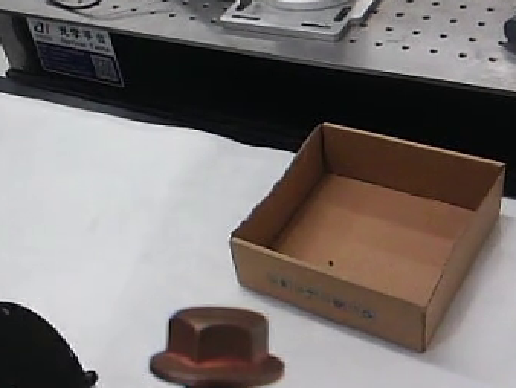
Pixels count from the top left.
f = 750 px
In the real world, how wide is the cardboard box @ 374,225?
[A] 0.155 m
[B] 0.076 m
A
